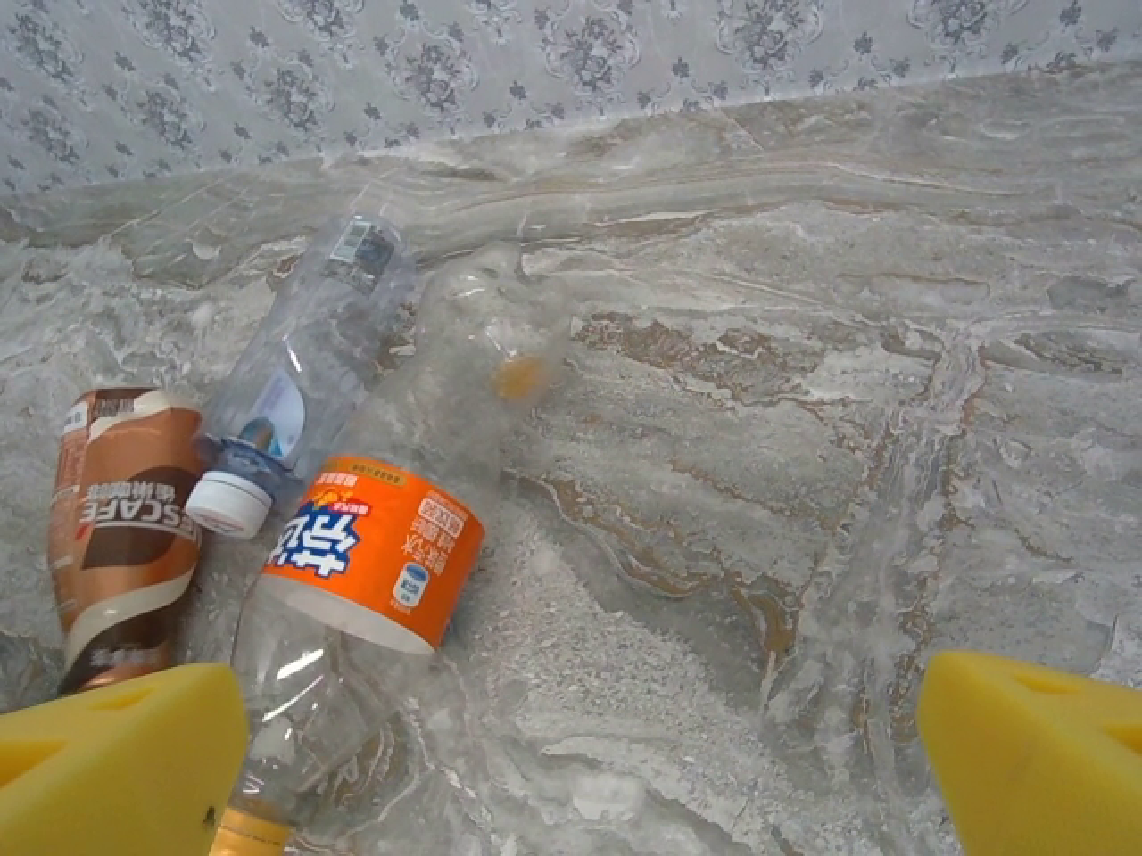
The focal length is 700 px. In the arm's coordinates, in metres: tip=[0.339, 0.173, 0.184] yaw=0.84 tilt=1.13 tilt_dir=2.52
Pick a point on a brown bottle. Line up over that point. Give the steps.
Brown bottle: at (122, 526)
Going straight down, the gripper lands at: (698, 855)
Gap right in the picture ≈ -0.216 m
Gap up in the picture ≈ 0.118 m
Picture right, in the arm's axes = (cos(yaw), sin(yaw)) = (cos(0.84), sin(0.84)) = (0.667, 0.745)
Picture up, in the arm's axes = (-sin(yaw), cos(yaw)) = (-0.745, 0.667)
Move = gap right * picture right + gap up * picture up = -0.216 * (0.667, 0.745) + 0.118 * (-0.745, 0.667) = (-0.232, -0.082) m
Target = tip + move = (0.339, 0.173) + (-0.232, -0.082) = (0.107, 0.091) m
Length of the move = sqrt((-0.232)^2 + (-0.082)^2) = 0.246 m
Lined up already (within 0.02 m)? 0.246 >= 0.02, so no
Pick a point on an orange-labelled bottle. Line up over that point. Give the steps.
Orange-labelled bottle: at (366, 553)
Going straight down, the gripper lands at: (698, 855)
Gap right in the picture ≈ -0.094 m
Gap up in the picture ≈ 0.084 m
Picture right, in the arm's axes = (cos(yaw), sin(yaw)) = (cos(0.84), sin(0.84)) = (0.667, 0.745)
Picture up, in the arm's axes = (-sin(yaw), cos(yaw)) = (-0.745, 0.667)
Move = gap right * picture right + gap up * picture up = -0.094 * (0.667, 0.745) + 0.084 * (-0.745, 0.667) = (-0.125, -0.014) m
Target = tip + move = (0.339, 0.173) + (-0.125, -0.014) = (0.214, 0.159) m
Length of the move = sqrt((-0.125)^2 + (-0.014)^2) = 0.126 m
Lined up already (within 0.02 m)? 0.126 >= 0.02, so no
